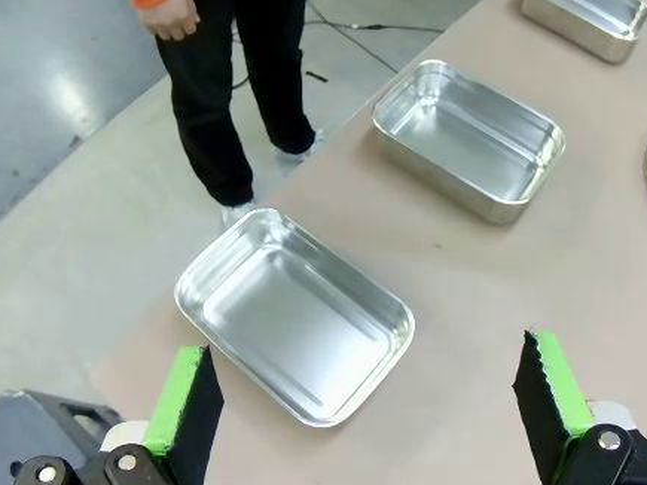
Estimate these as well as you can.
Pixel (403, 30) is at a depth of 2.0 m.
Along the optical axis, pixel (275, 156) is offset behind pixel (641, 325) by 1.2 m.
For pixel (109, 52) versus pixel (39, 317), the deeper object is pixel (109, 52).
